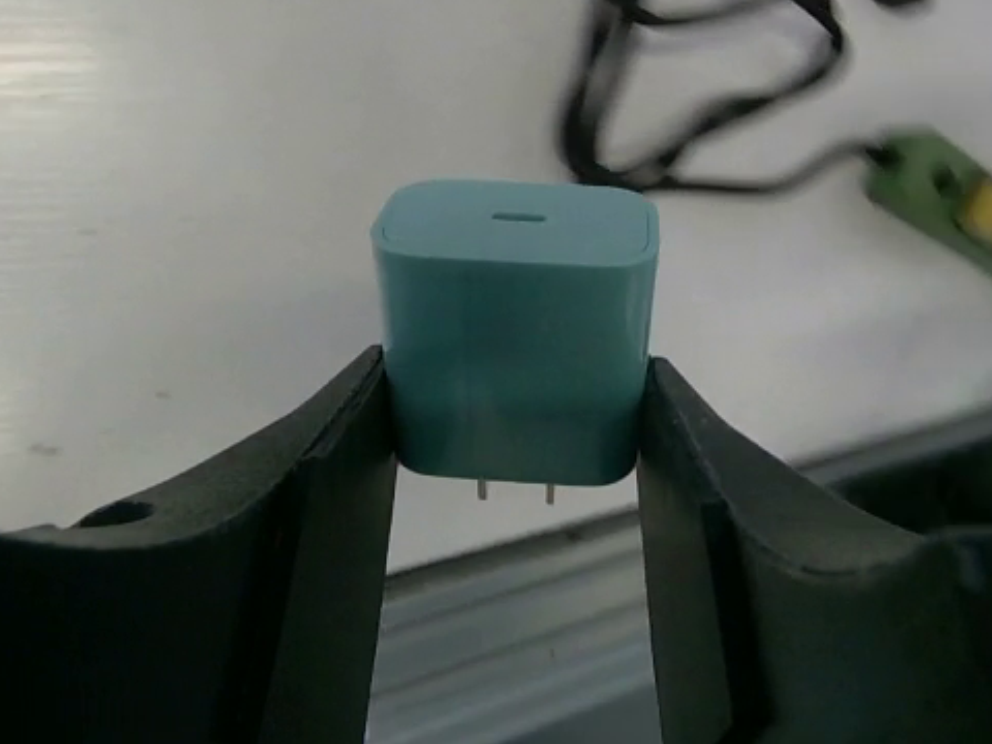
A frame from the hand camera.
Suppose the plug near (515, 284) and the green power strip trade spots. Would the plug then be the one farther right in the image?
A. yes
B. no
A.
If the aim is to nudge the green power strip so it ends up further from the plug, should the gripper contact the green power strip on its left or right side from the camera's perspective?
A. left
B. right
A.
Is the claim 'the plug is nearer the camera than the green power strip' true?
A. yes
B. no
A.
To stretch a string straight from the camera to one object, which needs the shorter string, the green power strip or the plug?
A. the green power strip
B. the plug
B.
